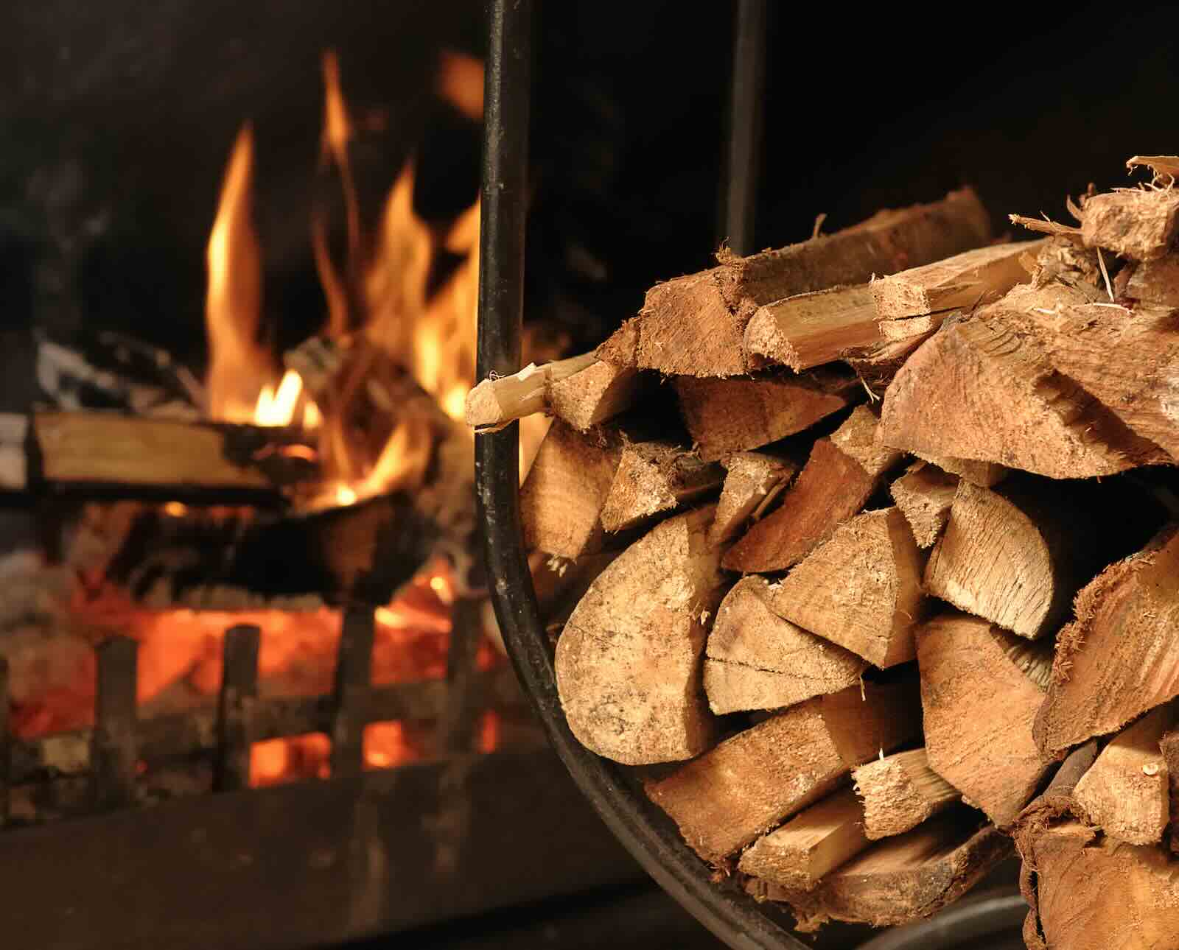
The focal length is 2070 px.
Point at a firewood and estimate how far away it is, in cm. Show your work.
Location: (771, 277)
Opposite edges: (598, 355), (980, 206)
Size in the image = √((980 − 598)² + (355 − 206)²) = 410 px
Real size ≈ 21.6 cm
Distance = focal length × real size ÷ size in the image = 2070 × 21.6 ÷ 410 = 109.1 cm
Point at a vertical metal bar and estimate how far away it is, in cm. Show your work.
Location: (116, 724)
Opposite edges: (112, 808), (118, 637)
Size in the image = √((118 − 112)² + (808 − 637)²) = 171 px
Real size ≈ 12.2 cm
Distance = focal length × real size ÷ size in the image = 2070 × 12.2 ÷ 171 = 147.7 cm
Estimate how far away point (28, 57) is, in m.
1.494
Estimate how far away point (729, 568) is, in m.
1.113
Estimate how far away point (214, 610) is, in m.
1.576
